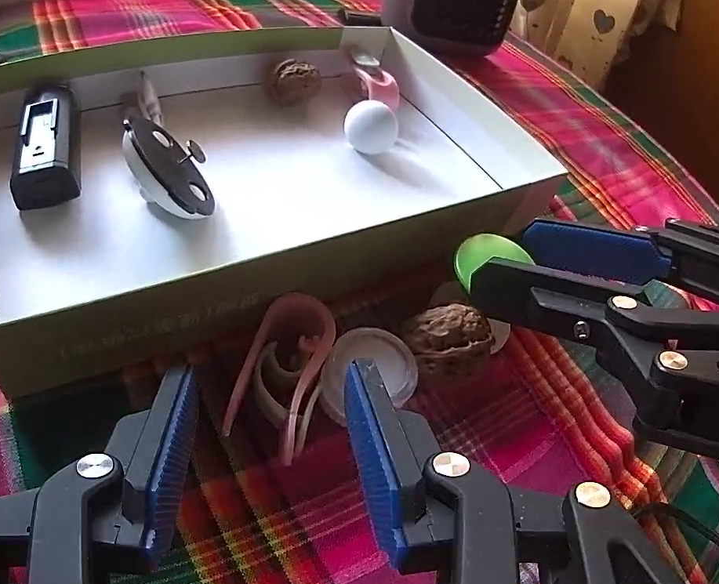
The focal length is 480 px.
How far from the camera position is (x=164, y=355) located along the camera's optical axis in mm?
135

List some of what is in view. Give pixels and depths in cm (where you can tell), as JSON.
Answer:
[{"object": "white cap", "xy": [385, 357]}, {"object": "shallow green box", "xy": [238, 270], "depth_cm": 12.3}, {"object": "walnut", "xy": [293, 78], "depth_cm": 22.2}, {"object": "pink clip", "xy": [287, 368], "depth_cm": 13.8}, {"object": "black-and-white disc", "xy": [166, 172], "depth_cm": 14.9}, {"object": "white knob", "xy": [370, 125], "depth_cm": 21.7}]

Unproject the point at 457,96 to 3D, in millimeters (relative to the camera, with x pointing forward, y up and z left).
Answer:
(248, 106, -57)

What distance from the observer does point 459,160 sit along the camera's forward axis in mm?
251

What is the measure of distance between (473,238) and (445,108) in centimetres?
12.5

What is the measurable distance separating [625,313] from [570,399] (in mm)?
75

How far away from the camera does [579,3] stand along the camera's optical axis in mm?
763

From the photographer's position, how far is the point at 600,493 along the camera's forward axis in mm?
75

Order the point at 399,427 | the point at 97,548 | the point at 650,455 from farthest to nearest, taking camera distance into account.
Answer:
the point at 650,455
the point at 399,427
the point at 97,548

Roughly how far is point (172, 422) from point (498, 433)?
0.361 ft

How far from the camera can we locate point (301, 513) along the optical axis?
123 millimetres

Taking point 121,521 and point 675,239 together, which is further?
point 675,239

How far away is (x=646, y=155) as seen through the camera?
367 millimetres

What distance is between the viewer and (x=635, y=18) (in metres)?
0.78

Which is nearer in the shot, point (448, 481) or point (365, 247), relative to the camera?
point (448, 481)

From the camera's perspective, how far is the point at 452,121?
0.849 feet

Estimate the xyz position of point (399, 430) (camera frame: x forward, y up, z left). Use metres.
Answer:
(0.095, -0.028, -0.009)

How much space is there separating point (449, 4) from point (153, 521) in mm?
369
